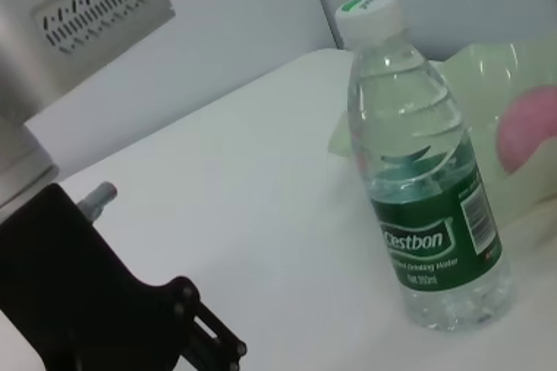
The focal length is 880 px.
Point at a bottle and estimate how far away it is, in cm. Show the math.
Position in the image: (422, 176)
Opposite edges: (362, 181), (470, 144)
Apparent size = √((470 − 362)² + (181 − 144)²) = 114 px
True size ≈ 5.8 cm
Distance from the camera = focal length × true size ÷ apparent size = 880 × 5.8 ÷ 114 = 44.8 cm
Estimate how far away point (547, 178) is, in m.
0.53
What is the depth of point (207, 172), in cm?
78.9
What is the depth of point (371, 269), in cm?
55.0
